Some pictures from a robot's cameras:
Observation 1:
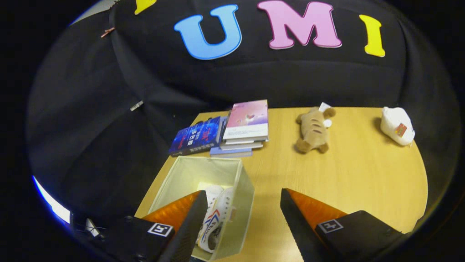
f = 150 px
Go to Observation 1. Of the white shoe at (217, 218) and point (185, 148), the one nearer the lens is the white shoe at (217, 218).
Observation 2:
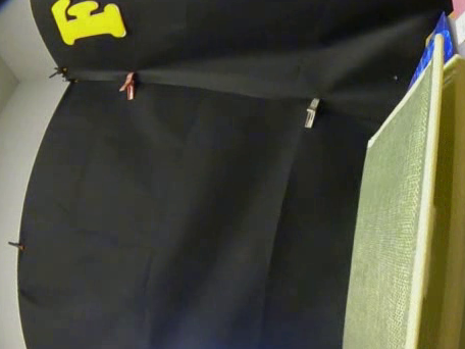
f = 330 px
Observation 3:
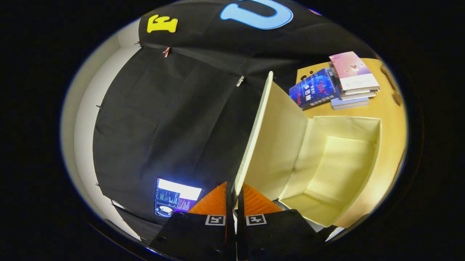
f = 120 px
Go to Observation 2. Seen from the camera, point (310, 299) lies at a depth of 91.9 centimeters.
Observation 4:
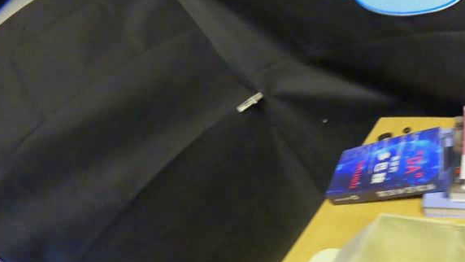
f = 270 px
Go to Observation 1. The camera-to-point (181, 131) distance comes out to 76.6 centimeters.
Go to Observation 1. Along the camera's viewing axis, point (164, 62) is 74.3 centimeters out.
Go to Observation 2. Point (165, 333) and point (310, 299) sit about 50.8 centimeters from each other.
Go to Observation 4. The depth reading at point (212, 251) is 84.3 centimeters.
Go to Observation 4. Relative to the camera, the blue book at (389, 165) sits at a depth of 47.7 centimeters.
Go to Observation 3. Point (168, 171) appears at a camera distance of 77.5 centimeters.
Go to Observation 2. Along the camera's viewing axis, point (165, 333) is 98.9 centimeters out.
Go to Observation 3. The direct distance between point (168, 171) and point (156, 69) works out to 95.9 centimeters.
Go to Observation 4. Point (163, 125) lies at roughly 86.2 centimeters from the camera.
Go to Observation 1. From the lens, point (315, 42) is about 47.8 centimeters away.
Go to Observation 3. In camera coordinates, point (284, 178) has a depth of 23.5 centimeters.
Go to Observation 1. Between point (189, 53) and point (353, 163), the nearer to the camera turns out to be point (353, 163).
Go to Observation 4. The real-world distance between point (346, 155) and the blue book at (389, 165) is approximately 17.1 centimeters.
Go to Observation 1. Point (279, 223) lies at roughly 31.0 centimeters from the camera.
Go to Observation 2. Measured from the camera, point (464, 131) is 14.1 centimeters away.
